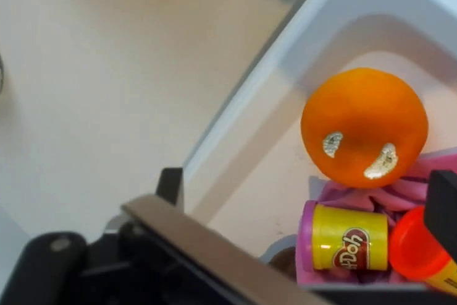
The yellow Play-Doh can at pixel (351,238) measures 5.0 centimeters across.
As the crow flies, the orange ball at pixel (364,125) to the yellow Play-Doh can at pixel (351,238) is 8.4 centimeters.
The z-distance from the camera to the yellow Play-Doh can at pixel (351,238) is 30.1 centimeters.
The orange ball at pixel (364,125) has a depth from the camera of 26.3 centimeters.
